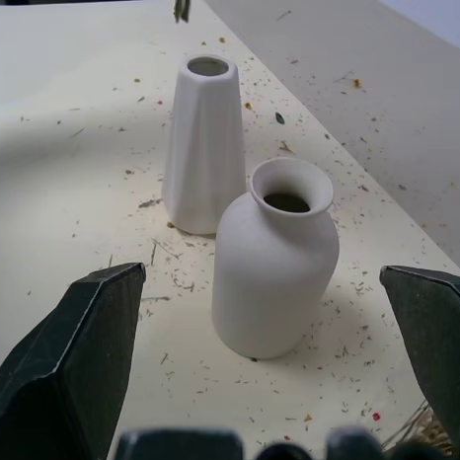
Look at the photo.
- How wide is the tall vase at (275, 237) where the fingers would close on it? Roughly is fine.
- Around 7 cm across.
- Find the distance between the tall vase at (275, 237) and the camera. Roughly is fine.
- The depth is 21 cm.
